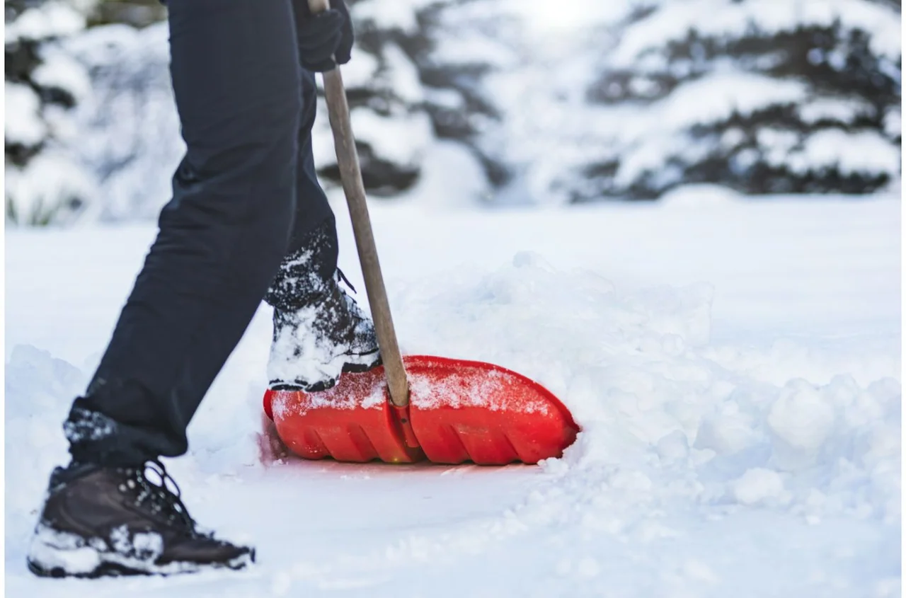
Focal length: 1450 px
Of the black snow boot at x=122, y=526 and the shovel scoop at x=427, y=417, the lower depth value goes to the black snow boot.
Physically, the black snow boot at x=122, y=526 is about 0.27 m in length.
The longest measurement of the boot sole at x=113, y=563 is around 0.28 m.
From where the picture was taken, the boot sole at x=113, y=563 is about 1.84 m away.
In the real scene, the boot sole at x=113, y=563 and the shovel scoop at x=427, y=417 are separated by 0.63 m, point to point.
